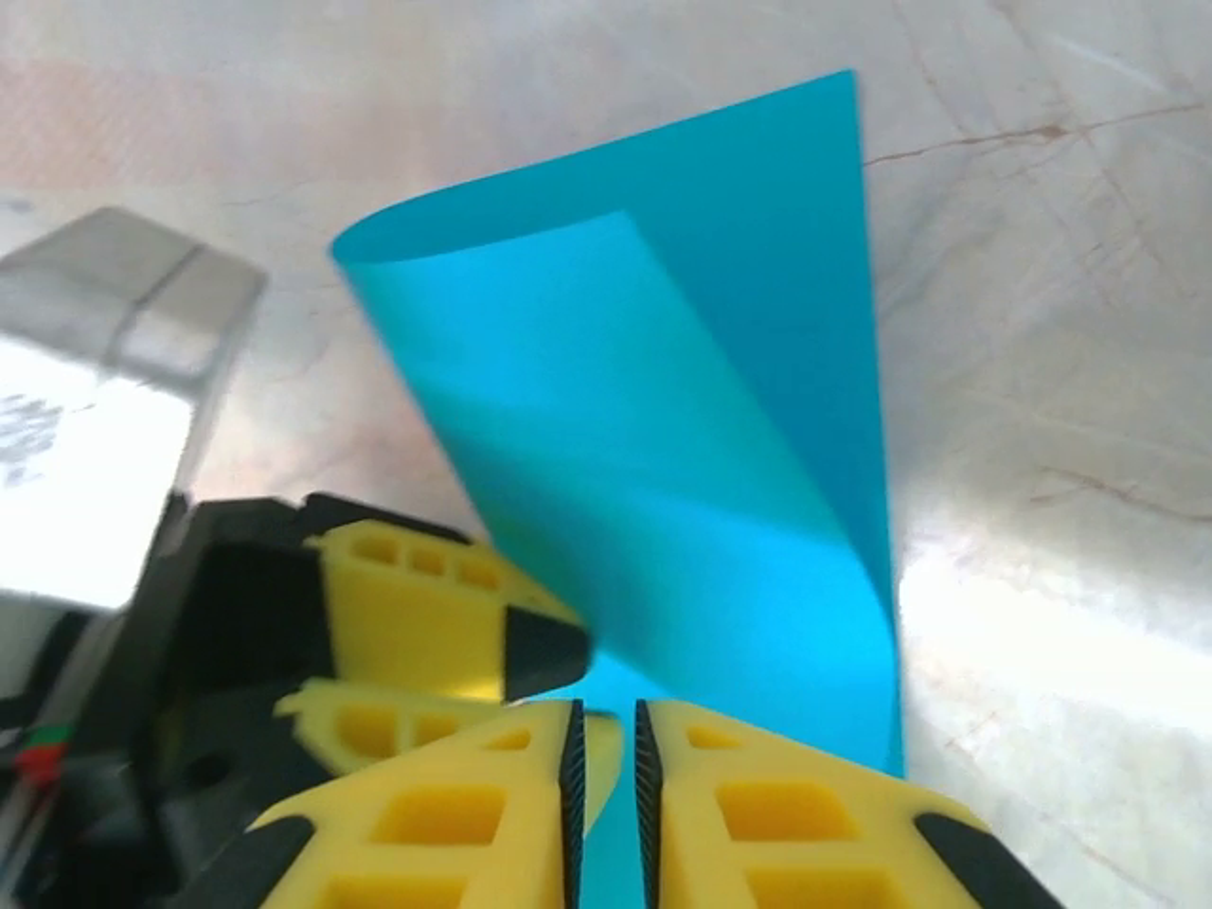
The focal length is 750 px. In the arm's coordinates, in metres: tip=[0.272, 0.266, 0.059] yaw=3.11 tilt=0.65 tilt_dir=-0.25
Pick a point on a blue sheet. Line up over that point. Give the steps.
Blue sheet: at (625, 326)
Going straight down, the gripper lands at: (784, 573)
Error right in the image ~ -0.031 m
Error up in the image ~ 0.042 m
Image right, in the arm's axes = (cos(yaw), sin(yaw)) = (cos(3.11), sin(3.11)) = (-1.000, 0.032)
Image up, in the arm's axes = (-sin(yaw), cos(yaw)) = (-0.032, -1.000)
Move = error right * image right + error up * image up = -0.031 * (-1.000, 0.032) + 0.042 * (-0.032, -1.000) = (0.030, -0.043) m
Goal = tip + move = (0.272, 0.266) + (0.030, -0.043) = (0.302, 0.223) m
Distance to move = sqrt(0.030**2 + (-0.043)**2) = 0.052 m
Lined up to begin with (within 0.02 m)? 0.052 >= 0.02, so no
